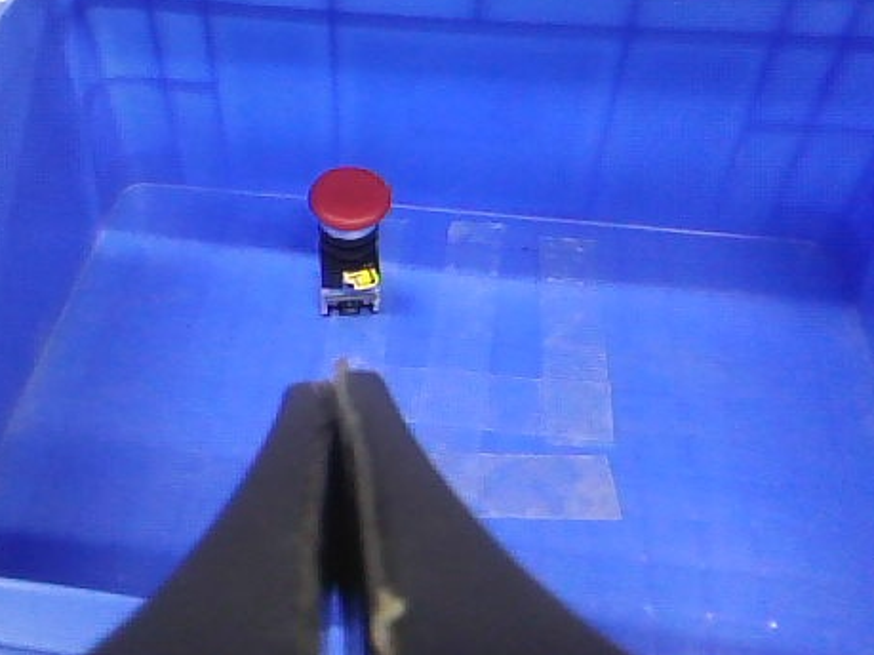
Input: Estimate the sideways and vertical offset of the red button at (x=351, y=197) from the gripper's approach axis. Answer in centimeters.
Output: right 1.0 centimeters and down 8.4 centimeters
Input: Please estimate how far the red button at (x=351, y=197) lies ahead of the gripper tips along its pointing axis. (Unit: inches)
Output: around 12.3 inches
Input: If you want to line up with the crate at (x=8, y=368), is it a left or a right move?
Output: left
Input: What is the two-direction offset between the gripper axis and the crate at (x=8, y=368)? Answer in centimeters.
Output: left 14.8 centimeters and down 15.7 centimeters
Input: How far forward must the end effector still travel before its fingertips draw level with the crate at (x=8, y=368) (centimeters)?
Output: around 27.9 centimeters
